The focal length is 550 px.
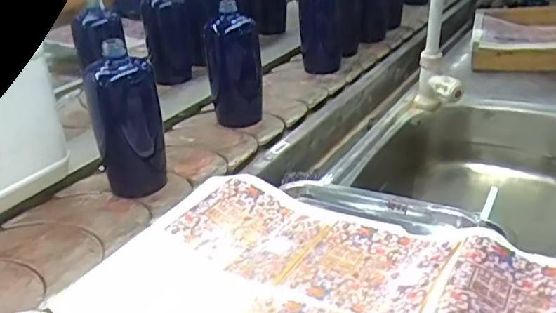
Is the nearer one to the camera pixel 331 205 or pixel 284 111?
pixel 331 205

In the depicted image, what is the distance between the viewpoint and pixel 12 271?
1.908ft

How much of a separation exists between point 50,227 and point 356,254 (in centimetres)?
36.3

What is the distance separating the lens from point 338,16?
42.43 inches

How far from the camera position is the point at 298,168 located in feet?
2.651

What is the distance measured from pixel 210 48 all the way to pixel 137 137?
0.780 ft

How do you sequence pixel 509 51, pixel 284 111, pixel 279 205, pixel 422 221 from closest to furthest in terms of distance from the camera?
pixel 422 221 < pixel 279 205 < pixel 284 111 < pixel 509 51

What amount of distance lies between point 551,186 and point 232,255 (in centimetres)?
55.1

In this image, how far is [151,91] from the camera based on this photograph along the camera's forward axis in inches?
26.84

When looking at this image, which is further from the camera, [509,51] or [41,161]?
[509,51]

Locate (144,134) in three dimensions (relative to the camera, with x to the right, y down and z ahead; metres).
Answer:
(-0.169, -0.028, 0.694)

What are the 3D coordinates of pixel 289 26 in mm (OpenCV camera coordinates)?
(31, -343, 1446)

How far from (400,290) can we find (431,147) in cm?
49.6

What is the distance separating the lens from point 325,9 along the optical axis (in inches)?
41.07

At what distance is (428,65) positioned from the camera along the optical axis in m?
0.933

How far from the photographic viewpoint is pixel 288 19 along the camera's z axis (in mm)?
1433

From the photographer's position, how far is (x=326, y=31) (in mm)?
1074

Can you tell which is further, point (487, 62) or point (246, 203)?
point (487, 62)

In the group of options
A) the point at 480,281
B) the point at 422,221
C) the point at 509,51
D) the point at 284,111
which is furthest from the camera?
the point at 509,51

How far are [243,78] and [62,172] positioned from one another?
0.312 meters

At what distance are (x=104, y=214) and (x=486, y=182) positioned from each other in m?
0.589

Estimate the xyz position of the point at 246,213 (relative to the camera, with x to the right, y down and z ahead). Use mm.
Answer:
(-38, 67, 646)

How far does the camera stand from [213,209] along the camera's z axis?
25.08 inches
